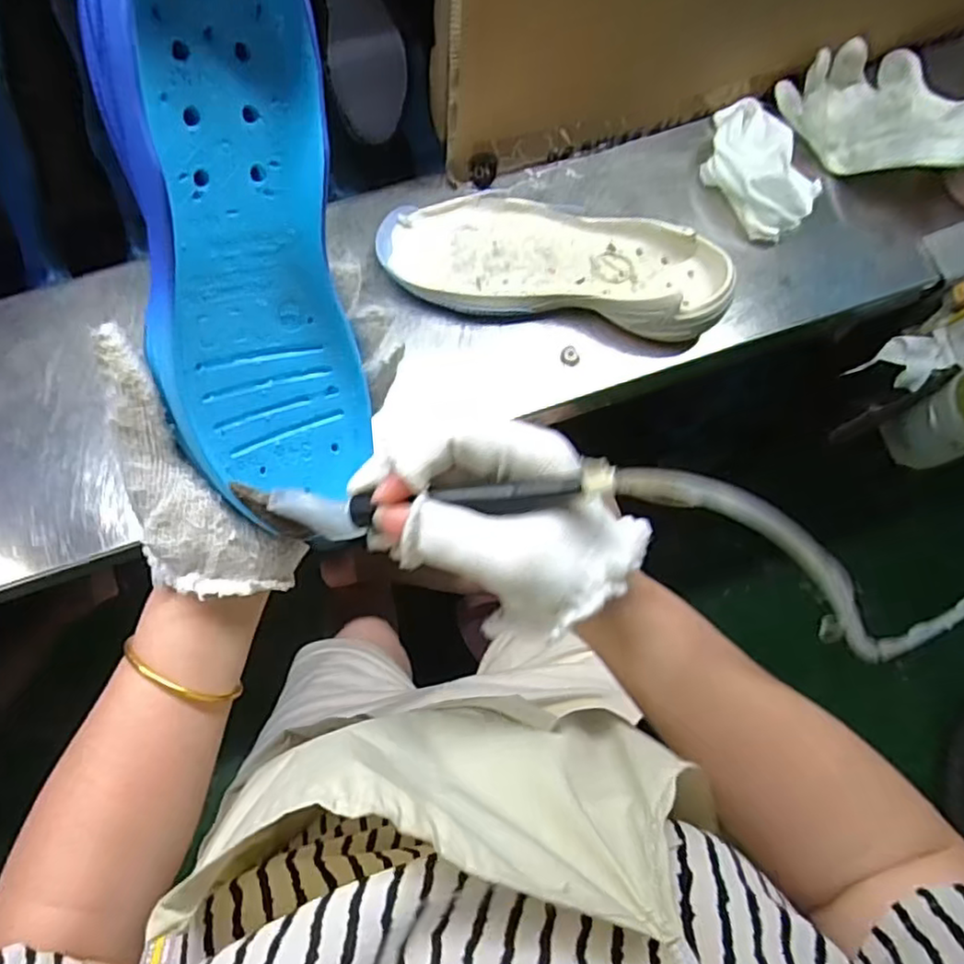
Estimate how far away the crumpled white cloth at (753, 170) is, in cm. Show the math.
Opposite edges: (712, 116), (802, 221)
True size ≈ 11.9 cm
Apparent size = √((802 - 712)² + (221 - 116)²) = 138 px
Focal length ≈ 670 px
Depth = focal length × true size / apparent size = 670 × 11.9 / 138 = 57.8 cm
